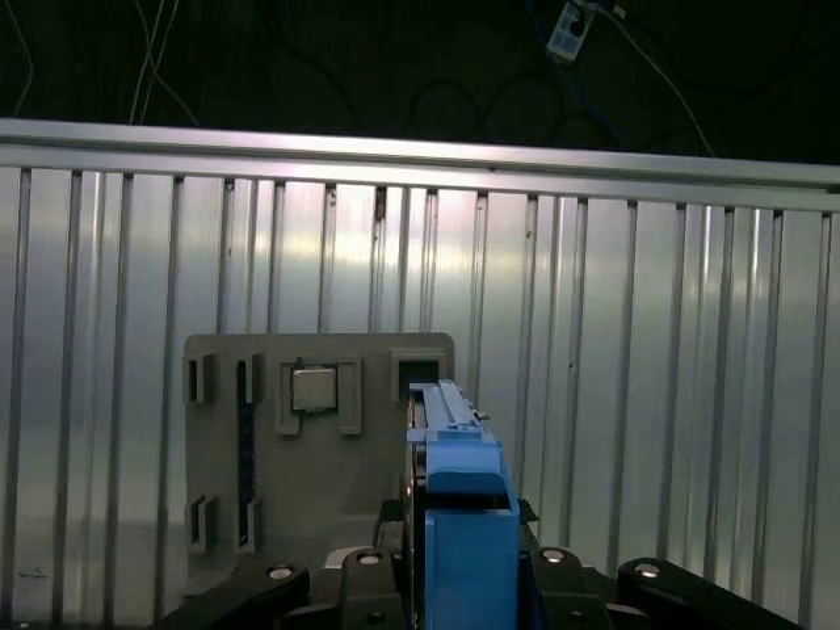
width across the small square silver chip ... 0.033 m
